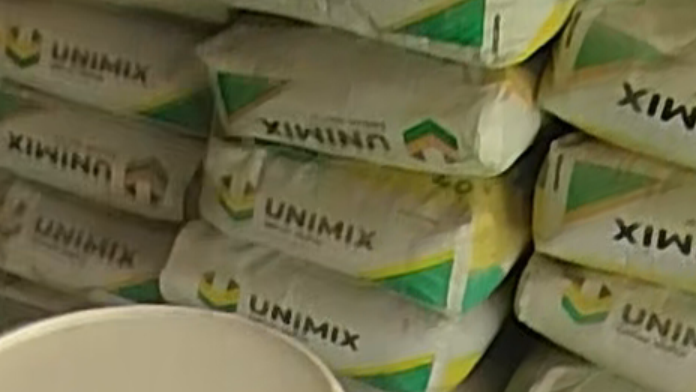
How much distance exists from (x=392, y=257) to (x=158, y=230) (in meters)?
0.336

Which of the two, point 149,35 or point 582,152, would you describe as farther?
point 149,35

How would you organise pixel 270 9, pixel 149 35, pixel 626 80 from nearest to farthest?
pixel 626 80, pixel 270 9, pixel 149 35

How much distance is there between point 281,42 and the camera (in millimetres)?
1168

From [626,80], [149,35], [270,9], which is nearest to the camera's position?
[626,80]

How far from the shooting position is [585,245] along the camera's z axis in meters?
1.140

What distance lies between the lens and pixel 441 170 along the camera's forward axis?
1.138m

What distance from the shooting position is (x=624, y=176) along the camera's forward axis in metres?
1.106

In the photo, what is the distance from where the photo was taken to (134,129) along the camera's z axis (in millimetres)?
1345

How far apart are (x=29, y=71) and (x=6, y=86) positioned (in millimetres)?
63

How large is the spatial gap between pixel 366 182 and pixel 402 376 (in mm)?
208

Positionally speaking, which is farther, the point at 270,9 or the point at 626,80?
the point at 270,9

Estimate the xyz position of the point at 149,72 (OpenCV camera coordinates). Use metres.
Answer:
(-0.227, -0.140, 1.327)

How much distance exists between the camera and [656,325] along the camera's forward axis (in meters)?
1.138

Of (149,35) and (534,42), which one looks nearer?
(534,42)

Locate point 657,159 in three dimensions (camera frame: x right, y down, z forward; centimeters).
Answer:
(29.7, -3.5, 108.4)

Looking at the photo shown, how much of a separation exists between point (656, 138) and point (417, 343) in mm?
321

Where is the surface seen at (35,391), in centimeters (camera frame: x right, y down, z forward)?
(-13.9, 8.7, 51.1)

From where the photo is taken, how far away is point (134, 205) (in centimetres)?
138.7

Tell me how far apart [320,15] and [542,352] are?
439 mm

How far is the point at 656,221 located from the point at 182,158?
1.816 feet

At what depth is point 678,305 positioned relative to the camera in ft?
3.683

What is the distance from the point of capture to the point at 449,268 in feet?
3.768
